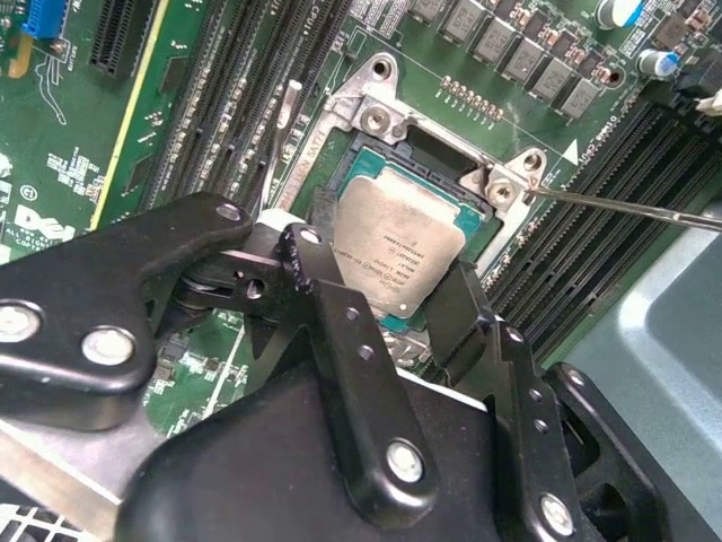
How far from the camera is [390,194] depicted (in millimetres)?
140

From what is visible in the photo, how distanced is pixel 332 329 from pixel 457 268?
79 millimetres

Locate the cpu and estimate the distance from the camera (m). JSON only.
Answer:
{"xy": [408, 239], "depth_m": 0.147}

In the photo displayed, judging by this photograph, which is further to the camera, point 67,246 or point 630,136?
point 630,136

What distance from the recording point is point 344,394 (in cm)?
6.8

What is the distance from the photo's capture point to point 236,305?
4.12 inches

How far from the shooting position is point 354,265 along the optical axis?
15.1 cm

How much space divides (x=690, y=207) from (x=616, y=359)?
0.06 meters

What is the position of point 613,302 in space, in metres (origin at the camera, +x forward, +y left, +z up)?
(0.171, -0.098, -0.013)

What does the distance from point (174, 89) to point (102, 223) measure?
1.66 inches

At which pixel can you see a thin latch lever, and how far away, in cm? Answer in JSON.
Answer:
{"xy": [632, 210], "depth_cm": 10.6}

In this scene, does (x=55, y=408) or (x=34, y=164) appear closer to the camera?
(x=55, y=408)

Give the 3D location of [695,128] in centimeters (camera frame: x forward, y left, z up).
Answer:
(13.6, -10.4, 4.3)

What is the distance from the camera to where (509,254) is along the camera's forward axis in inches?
6.29

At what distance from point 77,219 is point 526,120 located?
15.2 cm

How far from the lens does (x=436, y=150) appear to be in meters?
0.14

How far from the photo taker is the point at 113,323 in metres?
0.06

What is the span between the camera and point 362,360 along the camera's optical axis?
0.248ft

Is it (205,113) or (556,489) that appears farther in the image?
(205,113)
